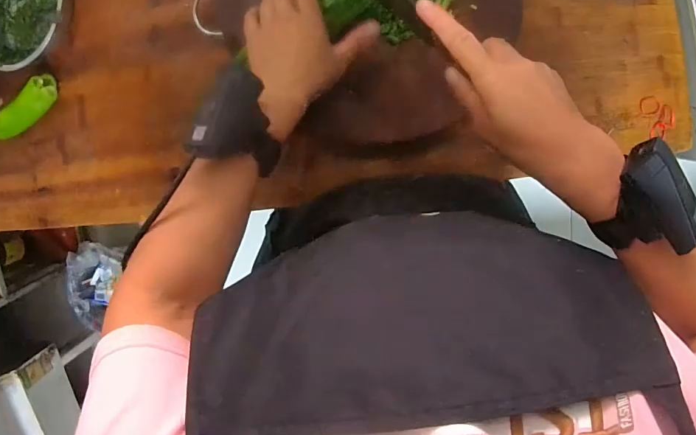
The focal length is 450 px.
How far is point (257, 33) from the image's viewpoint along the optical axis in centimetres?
38.4

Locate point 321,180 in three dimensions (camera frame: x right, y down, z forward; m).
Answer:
(-0.030, -0.041, 0.505)

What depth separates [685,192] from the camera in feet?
0.706

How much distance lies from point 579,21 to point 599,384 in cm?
43.3

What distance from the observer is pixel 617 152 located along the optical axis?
25.5cm

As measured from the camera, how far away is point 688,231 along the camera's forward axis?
0.216 metres

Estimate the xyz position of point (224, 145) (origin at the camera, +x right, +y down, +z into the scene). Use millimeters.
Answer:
(-87, -50, 308)

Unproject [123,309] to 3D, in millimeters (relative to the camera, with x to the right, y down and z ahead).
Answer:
(-139, 62, 258)

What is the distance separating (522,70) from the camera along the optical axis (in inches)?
10.51

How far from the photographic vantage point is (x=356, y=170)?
0.493 metres

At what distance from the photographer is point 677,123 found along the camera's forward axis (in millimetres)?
484

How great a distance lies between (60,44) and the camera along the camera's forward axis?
1.612 feet

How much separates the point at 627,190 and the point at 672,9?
42.9 centimetres

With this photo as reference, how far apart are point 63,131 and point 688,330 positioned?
70.3cm

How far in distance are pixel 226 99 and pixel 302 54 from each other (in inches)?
3.91

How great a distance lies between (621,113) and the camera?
474 mm
